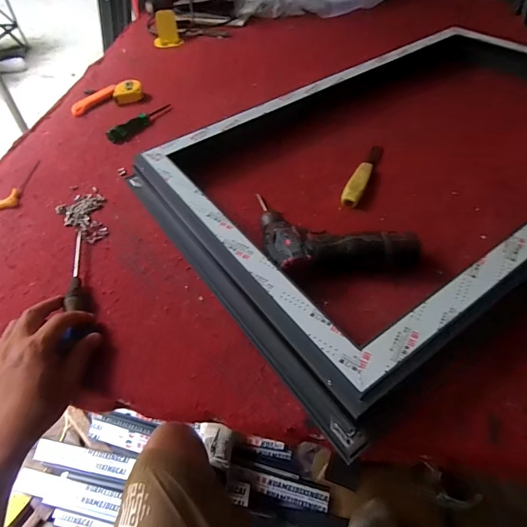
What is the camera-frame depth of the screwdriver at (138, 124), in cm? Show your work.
Opposite edges: (107, 139), (171, 109)
True size parallel to the image plane ≈ 16.0 cm
Apparent size = √((171 − 107)² + (139 − 109)²) = 71 px
Focal length ≈ 360 px
Distance = focal length × true size / apparent size = 360 × 16.0 / 71 = 81.1 cm
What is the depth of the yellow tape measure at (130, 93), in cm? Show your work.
Opposite edges: (112, 93), (144, 93)
True size parallel to the image plane ≈ 8.0 cm
Apparent size = 144 − 112 = 32 px
Distance = focal length × true size / apparent size = 360 × 8.0 / 32 = 90.0 cm
